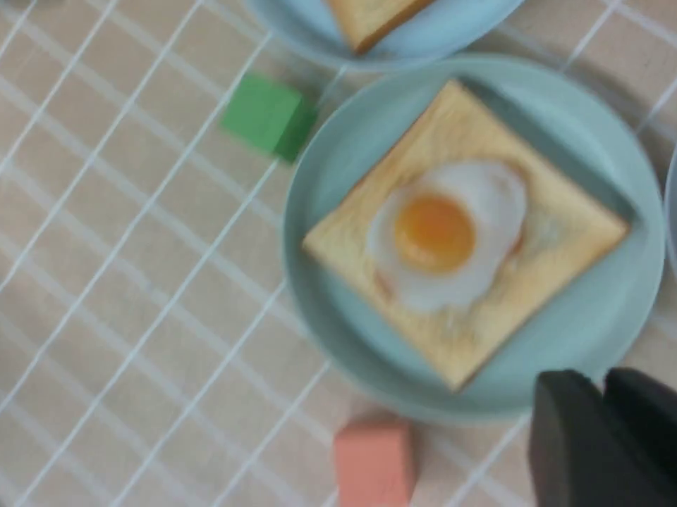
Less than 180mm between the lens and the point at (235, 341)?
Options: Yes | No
No

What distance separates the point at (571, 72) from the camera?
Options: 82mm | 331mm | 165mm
331mm

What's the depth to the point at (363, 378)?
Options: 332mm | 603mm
332mm

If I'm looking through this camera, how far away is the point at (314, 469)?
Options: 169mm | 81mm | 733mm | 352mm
352mm

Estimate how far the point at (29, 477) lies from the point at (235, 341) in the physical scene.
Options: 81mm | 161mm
161mm

